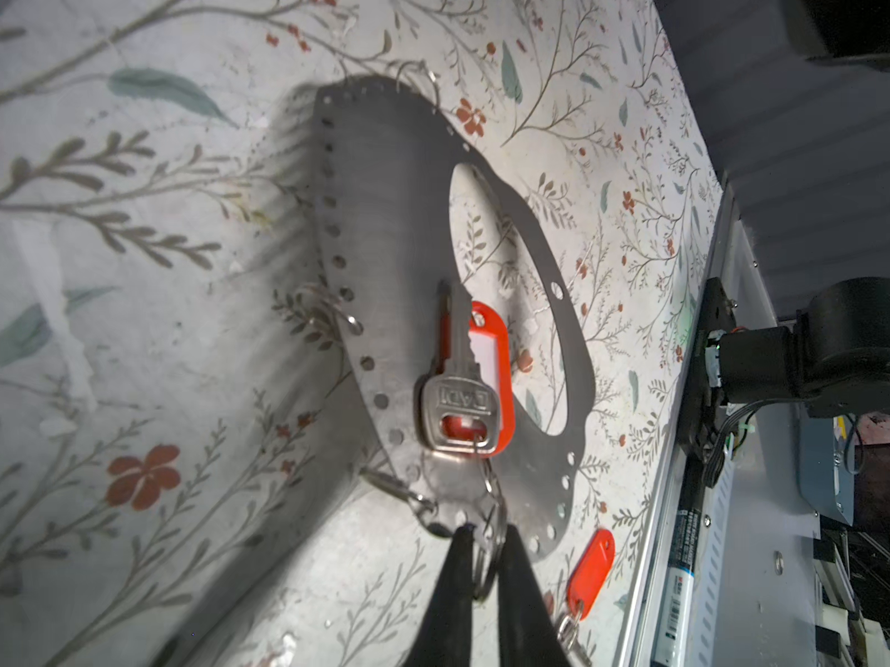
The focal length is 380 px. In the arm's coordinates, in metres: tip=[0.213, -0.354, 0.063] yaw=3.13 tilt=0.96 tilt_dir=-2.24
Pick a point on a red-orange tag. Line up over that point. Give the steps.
Red-orange tag: at (493, 357)
Going straight down, the gripper lands at: (386, 517)
Offset right in the picture ≈ 0.016 m
Offset up in the picture ≈ 0.049 m
Picture right, in the arm's axes = (cos(yaw), sin(yaw)) = (cos(3.13), sin(3.13)) = (-1.000, 0.012)
Picture up, in the arm's axes = (-sin(yaw), cos(yaw)) = (-0.012, -1.000)
Move = offset right * picture right + offset up * picture up = 0.016 * (-1.000, 0.012) + 0.049 * (-0.012, -1.000) = (-0.017, -0.049) m
Target = tip + move = (0.213, -0.354) + (-0.017, -0.049) = (0.196, -0.403) m
Distance to move = sqrt((-0.017)^2 + (-0.049)^2) = 0.052 m
Lined up before moving (within 0.02 m)? 0.052 >= 0.02, so no
